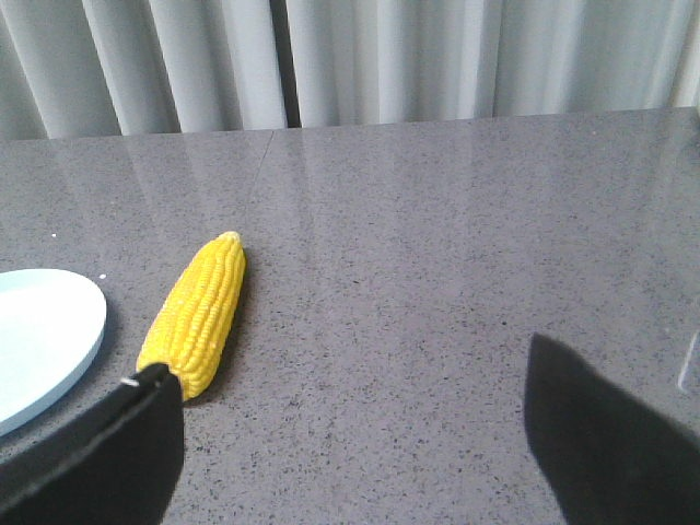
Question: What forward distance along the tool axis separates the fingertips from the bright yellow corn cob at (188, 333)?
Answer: Looks like 8.5 inches.

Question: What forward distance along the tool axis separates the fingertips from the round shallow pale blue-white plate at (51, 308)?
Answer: Looks like 11.9 inches.

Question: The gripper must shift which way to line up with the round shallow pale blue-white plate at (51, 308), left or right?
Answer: The round shallow pale blue-white plate at (51, 308)? left.

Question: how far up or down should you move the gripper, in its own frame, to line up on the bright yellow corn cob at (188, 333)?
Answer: The gripper's vertical error to the bright yellow corn cob at (188, 333), expressed in its own frame, is 4.2 inches down.

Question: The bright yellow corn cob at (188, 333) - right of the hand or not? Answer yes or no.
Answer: No.

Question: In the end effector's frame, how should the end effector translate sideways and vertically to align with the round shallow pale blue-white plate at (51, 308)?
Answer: Move the gripper 9.8 inches left and 5.2 inches down.

